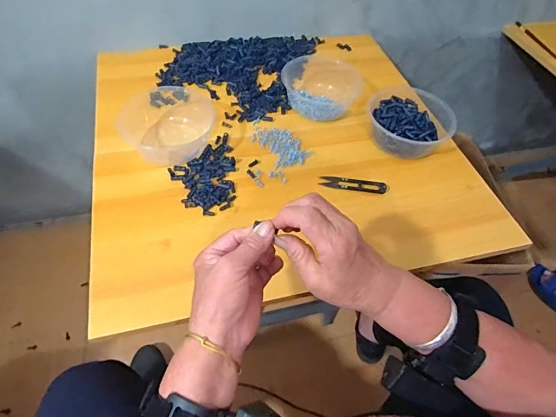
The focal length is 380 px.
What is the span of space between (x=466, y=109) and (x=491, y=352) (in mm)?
922

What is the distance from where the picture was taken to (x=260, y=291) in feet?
1.156

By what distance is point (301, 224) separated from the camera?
30.6 cm

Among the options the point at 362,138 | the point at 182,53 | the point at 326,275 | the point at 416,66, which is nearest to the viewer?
the point at 326,275

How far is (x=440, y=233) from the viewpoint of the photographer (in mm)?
530

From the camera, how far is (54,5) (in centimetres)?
67.9

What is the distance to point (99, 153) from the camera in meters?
0.584

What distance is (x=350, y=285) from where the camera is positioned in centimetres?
30.9

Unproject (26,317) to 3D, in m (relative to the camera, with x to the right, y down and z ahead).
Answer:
(-0.583, 0.253, 0.882)

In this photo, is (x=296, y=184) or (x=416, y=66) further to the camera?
(x=416, y=66)

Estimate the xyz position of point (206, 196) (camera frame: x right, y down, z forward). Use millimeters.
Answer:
(-101, -17, 537)

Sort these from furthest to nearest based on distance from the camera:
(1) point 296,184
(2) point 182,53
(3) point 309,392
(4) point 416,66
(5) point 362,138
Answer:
(4) point 416,66 → (3) point 309,392 → (2) point 182,53 → (5) point 362,138 → (1) point 296,184

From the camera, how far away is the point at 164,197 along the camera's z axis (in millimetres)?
530

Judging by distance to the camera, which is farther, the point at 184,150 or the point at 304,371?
the point at 304,371

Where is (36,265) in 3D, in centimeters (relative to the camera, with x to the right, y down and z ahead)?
(-61.7, 14.6, 97.2)

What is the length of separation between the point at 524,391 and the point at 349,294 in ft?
0.513

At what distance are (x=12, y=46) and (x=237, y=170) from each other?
509 millimetres

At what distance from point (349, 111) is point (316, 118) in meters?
0.069

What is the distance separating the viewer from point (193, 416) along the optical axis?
0.269 m

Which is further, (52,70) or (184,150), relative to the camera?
(52,70)

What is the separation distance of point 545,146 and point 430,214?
904 mm

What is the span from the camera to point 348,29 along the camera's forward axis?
2.652 ft

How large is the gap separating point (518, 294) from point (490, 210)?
1.856ft
